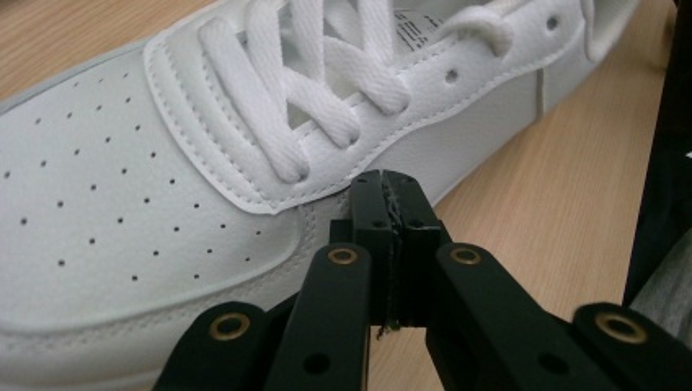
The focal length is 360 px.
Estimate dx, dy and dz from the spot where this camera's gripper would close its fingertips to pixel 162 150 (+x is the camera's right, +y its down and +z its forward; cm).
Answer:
(-6.9, -1.6, 0.1)

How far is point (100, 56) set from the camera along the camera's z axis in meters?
0.148

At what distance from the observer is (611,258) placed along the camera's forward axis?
20.6 cm

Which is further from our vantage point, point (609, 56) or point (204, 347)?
point (609, 56)

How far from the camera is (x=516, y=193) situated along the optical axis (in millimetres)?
200

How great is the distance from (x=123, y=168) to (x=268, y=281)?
0.059m

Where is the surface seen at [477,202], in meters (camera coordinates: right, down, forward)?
(0.070, 0.004, 0.189)

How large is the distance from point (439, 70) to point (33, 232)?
130 millimetres

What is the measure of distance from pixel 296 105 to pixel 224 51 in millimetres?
26

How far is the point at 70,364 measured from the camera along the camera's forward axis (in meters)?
0.098

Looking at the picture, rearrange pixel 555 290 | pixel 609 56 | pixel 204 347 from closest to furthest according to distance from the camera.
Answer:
pixel 204 347 < pixel 555 290 < pixel 609 56

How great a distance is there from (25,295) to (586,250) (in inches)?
9.87

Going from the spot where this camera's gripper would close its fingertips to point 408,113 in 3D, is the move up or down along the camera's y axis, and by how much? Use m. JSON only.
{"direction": "up", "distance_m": 0.028}

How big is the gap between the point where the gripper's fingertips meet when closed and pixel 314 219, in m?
0.021

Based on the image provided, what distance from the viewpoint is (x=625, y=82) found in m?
0.274

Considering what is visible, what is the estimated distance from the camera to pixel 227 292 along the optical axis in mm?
110

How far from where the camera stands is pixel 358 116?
108 mm

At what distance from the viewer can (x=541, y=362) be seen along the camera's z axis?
0.049m

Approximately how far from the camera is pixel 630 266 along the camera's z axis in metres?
0.225

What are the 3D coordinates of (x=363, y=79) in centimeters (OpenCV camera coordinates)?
(0.5, -3.5, 10.5)

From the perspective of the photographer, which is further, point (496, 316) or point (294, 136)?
point (294, 136)

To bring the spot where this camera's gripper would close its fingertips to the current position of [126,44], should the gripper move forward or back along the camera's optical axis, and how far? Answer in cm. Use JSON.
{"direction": "forward", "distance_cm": 4.1}

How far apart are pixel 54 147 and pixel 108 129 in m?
0.017

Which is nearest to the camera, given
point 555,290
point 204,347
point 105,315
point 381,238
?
point 204,347

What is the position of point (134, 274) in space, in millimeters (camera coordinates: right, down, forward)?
(-63, 23, 105)

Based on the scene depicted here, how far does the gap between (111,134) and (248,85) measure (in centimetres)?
5.1

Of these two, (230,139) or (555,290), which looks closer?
(230,139)
